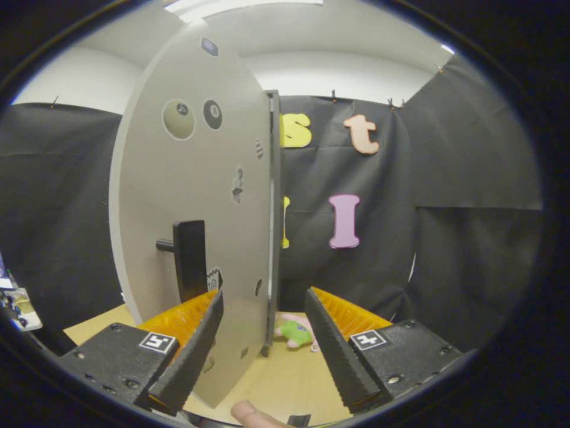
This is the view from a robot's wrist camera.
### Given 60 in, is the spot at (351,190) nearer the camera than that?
Yes.

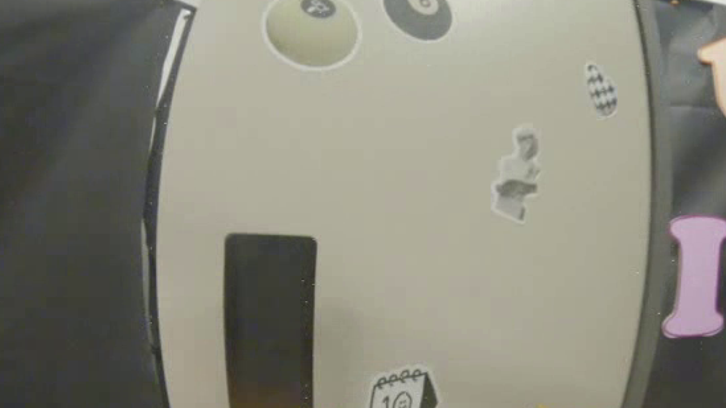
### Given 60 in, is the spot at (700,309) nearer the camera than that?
Yes.

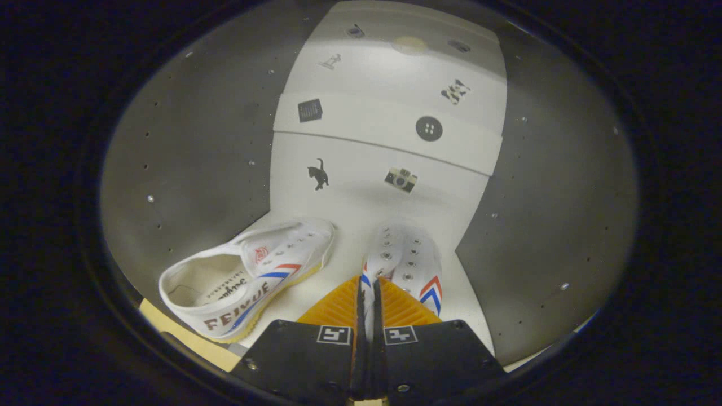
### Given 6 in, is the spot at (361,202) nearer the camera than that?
No.

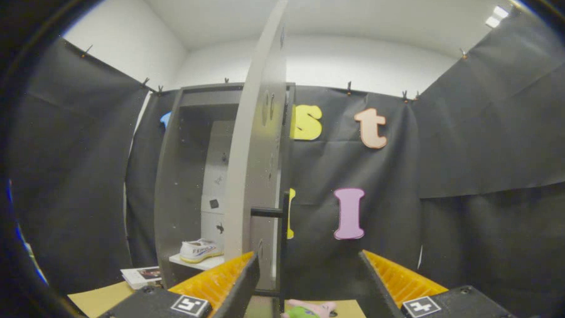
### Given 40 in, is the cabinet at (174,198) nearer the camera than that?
Yes.

